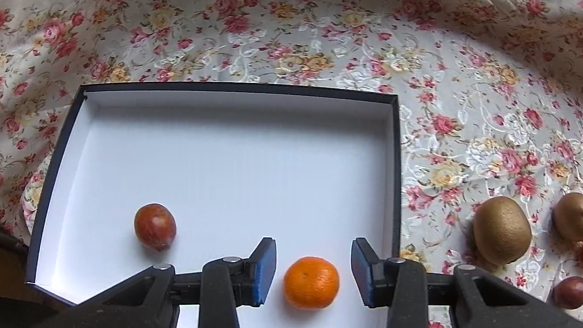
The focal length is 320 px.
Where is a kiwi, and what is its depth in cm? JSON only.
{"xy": [502, 232], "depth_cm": 21.4}
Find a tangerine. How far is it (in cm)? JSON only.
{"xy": [310, 281], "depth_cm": 21.1}
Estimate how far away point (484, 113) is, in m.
0.300
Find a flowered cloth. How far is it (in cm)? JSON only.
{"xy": [509, 37], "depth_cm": 33.5}
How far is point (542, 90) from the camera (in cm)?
31.5
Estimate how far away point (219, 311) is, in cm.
7.1
